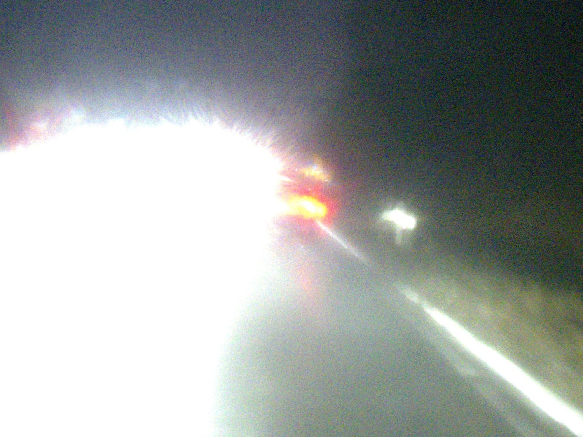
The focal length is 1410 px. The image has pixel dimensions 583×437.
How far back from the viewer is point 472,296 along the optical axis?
49.1 ft

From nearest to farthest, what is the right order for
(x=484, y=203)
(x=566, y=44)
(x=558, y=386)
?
(x=558, y=386) < (x=566, y=44) < (x=484, y=203)

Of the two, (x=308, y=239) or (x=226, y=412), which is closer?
(x=226, y=412)

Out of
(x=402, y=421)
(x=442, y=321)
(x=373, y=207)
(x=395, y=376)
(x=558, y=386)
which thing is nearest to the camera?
(x=402, y=421)

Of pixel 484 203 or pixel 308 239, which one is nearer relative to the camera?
pixel 308 239

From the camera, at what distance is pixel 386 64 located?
2282 inches

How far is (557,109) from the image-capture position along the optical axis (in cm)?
3682

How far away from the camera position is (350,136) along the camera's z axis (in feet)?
225

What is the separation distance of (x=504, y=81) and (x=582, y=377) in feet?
148

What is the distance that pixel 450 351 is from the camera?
12185 mm

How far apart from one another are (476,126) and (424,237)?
28.5 metres

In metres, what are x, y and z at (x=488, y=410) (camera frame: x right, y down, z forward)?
(1.26, 1.22, 9.03)

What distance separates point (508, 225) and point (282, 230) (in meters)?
12.6

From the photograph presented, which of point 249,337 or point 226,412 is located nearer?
point 226,412

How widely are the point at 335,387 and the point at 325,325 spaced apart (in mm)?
3936

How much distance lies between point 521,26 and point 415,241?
1219cm

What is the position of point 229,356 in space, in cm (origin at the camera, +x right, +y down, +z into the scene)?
(-50, 111, 1148)

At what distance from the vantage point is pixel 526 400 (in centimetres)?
989

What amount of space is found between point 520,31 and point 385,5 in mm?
22002

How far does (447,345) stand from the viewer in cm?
1290

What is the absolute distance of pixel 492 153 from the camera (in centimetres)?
5390

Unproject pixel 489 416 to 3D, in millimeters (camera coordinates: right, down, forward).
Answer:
(1255, 1246, 8957)

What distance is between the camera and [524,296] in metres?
14.4
